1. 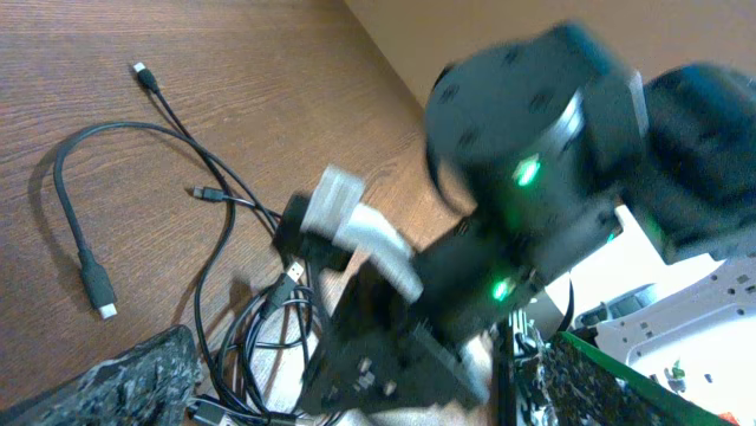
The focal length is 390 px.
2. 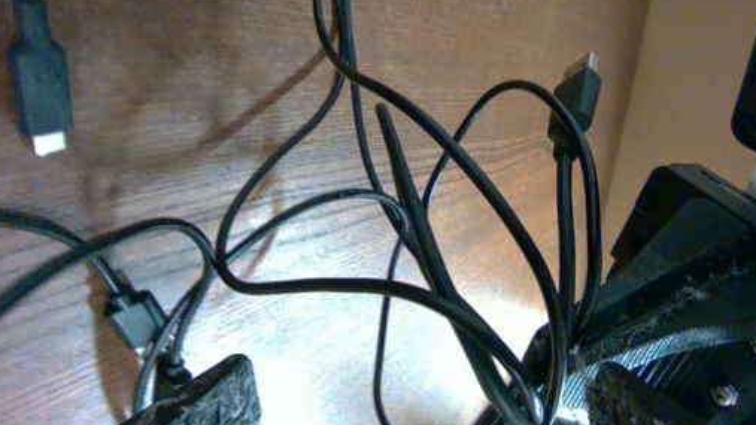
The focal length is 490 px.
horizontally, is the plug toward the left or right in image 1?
Left.

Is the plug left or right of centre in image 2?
Left.

